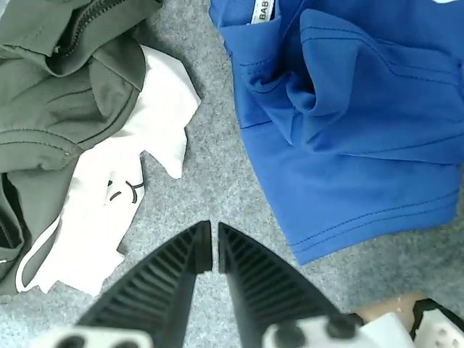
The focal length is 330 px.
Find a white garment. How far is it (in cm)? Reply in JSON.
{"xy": [105, 195], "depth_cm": 22.6}
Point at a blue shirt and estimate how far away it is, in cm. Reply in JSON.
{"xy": [349, 85], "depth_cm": 17.0}
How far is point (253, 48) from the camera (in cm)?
17.1
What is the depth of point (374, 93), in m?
0.197
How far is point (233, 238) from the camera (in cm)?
12.4
